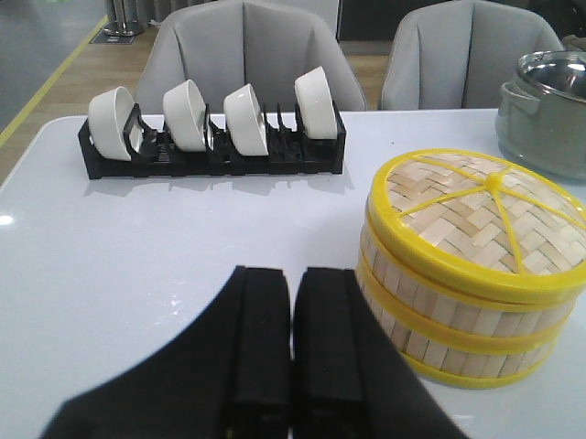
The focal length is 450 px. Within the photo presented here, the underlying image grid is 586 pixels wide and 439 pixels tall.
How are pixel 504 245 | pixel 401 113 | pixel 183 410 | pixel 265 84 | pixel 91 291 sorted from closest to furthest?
1. pixel 183 410
2. pixel 504 245
3. pixel 91 291
4. pixel 401 113
5. pixel 265 84

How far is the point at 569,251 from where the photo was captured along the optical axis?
398 mm

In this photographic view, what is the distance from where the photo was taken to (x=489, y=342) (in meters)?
0.40

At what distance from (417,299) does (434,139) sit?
0.51 meters

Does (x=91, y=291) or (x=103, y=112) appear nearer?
(x=91, y=291)

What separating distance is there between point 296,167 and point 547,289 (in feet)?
1.42

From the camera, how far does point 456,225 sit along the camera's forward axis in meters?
0.41

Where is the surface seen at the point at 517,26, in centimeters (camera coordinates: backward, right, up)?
(-104.5, 51.7, 39.8)

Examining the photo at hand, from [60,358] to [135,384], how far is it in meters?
0.46

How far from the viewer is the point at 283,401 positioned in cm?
7.1

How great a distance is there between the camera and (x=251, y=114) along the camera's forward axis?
66.8 cm

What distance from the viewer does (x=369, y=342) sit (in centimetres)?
8.6

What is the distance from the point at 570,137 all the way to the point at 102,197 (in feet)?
2.35

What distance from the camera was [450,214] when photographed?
417 mm

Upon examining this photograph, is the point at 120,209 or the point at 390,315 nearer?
the point at 390,315

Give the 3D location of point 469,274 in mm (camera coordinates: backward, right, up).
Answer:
(-370, 144, -62)

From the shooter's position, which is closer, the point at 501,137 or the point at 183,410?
the point at 183,410

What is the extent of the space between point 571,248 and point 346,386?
15.94 inches

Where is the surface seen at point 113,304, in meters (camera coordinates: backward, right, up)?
(-0.512, -0.204, -0.119)

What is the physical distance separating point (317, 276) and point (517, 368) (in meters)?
0.41

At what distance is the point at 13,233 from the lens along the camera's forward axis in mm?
599

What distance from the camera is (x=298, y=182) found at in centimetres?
72.1

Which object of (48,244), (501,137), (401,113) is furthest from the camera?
(401,113)
